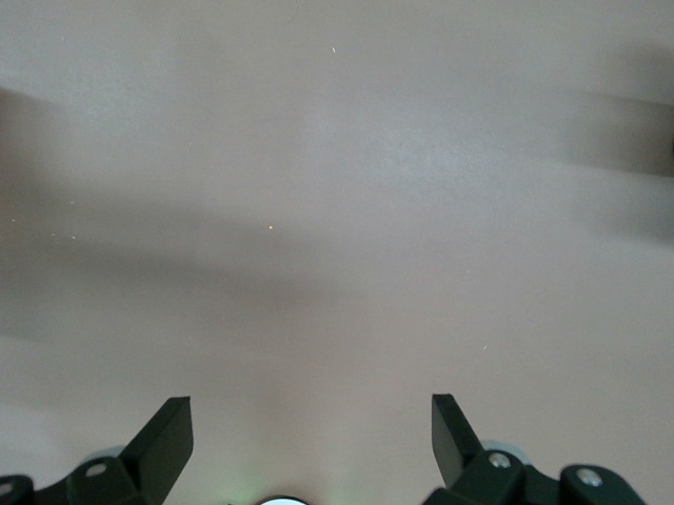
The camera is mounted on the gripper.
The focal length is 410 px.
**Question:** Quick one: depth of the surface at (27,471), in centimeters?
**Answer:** 72.7 centimeters

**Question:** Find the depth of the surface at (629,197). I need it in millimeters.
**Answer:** 606 millimeters

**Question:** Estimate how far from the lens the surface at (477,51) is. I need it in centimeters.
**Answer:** 57.8 centimeters

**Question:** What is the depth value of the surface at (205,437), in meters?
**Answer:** 0.701 meters

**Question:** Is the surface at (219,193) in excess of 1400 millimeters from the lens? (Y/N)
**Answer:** N

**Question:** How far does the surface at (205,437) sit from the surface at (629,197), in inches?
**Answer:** 30.9 inches

